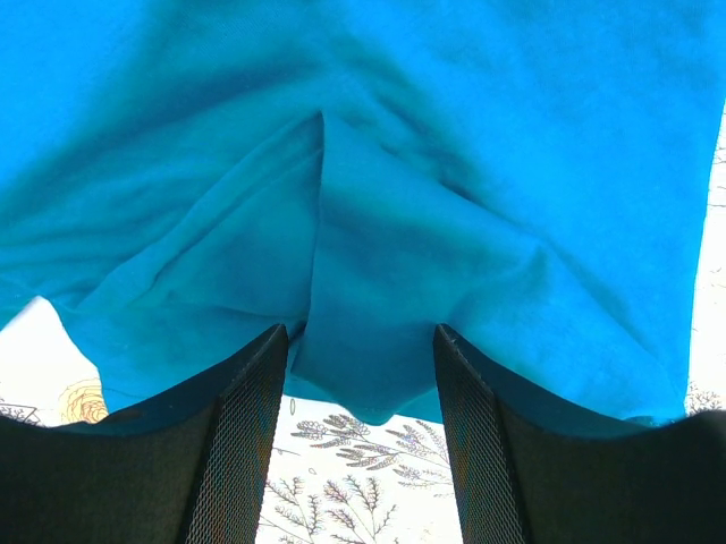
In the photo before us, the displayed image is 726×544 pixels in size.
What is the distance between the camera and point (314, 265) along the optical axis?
0.481ft

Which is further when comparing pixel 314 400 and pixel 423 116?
pixel 314 400

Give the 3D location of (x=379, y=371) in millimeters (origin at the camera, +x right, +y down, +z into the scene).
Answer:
(6, 34, 161)

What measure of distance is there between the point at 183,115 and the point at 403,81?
62 mm

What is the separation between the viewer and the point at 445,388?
13.3cm

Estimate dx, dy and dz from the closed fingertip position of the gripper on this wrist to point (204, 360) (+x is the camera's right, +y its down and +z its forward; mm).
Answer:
(-58, 12, 17)

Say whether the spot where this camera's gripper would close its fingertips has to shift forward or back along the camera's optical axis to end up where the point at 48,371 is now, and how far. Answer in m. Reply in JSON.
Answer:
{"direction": "forward", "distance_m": 0.034}

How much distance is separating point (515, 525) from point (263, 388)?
0.069 m

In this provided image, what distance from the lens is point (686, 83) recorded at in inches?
5.47

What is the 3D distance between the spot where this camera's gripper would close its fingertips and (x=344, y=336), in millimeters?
7

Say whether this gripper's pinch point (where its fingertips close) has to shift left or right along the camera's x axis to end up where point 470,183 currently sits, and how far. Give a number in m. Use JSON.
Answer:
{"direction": "right", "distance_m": 0.035}

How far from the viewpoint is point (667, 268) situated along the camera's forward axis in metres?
0.160

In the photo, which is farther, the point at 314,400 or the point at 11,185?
the point at 314,400

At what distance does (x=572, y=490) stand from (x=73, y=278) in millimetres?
149

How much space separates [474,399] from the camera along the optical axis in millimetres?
97

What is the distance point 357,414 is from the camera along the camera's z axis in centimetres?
17.3

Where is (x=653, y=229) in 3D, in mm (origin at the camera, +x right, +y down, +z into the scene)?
(102, -17, 155)

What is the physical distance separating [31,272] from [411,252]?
0.118 m

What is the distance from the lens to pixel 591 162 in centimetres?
14.6

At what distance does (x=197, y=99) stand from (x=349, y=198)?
5.0 cm

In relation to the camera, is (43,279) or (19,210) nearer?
(19,210)

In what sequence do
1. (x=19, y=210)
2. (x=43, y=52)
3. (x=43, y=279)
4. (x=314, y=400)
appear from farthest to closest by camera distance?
(x=314, y=400), (x=43, y=279), (x=19, y=210), (x=43, y=52)

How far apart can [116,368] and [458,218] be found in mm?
138

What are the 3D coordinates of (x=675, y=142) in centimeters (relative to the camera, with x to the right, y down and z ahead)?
(10.3, -4.4, 14.5)

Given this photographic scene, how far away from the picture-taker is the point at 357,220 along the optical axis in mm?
139

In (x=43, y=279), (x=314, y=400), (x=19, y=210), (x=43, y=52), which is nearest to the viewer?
(x=43, y=52)

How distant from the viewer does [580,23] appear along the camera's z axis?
0.131 metres
